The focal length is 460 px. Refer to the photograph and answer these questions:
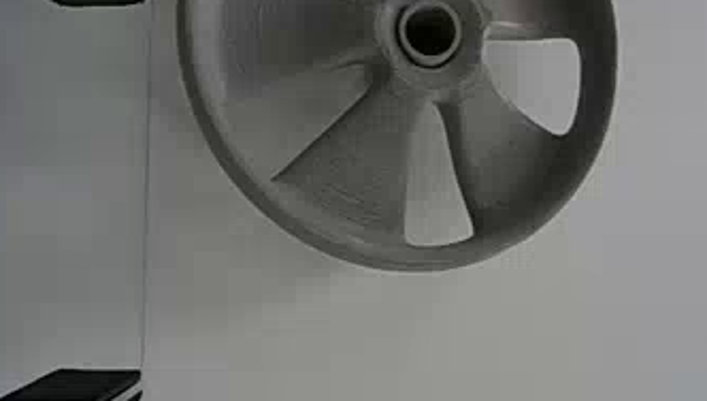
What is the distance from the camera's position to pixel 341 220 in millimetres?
284

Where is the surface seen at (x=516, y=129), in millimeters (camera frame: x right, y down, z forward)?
(113, -50, 313)

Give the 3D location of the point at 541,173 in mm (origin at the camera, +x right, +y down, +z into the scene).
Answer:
(132, -19, 315)

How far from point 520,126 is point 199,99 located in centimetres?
21.0

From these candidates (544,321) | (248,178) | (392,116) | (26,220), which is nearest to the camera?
(248,178)

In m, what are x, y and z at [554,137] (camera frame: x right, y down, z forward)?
(0.145, -0.045, 0.324)

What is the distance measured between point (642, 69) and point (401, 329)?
0.322 metres

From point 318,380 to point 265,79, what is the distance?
24.0 cm

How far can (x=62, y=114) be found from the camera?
359 mm

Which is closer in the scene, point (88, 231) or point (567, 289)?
point (88, 231)

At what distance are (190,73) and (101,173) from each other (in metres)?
0.167

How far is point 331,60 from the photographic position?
0.274m

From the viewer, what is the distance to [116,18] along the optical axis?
1.191 feet

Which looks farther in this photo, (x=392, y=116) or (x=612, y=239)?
(x=612, y=239)

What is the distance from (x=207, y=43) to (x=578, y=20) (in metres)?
0.258

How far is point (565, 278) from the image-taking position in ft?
1.304

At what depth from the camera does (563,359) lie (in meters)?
0.397

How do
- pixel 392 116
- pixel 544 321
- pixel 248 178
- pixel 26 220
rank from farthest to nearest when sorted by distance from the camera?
pixel 544 321, pixel 26 220, pixel 392 116, pixel 248 178

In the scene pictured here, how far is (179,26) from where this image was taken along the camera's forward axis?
0.244 m

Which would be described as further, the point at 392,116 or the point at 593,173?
the point at 593,173

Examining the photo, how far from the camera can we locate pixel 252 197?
0.827ft

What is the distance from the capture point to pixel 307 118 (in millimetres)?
377

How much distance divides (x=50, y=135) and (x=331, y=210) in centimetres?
23.6
